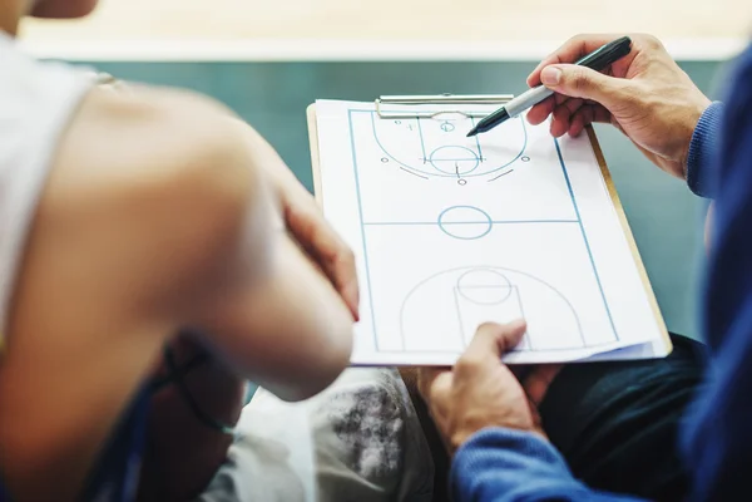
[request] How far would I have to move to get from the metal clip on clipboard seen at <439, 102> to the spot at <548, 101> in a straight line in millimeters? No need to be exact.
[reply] 89 mm
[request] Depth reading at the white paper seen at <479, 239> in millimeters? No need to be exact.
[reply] 896 mm
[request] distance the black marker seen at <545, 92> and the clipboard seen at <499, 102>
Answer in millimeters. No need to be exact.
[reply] 51 mm
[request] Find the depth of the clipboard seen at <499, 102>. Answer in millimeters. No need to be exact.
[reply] 1010 mm
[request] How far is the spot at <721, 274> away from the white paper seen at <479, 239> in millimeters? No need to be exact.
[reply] 219 mm
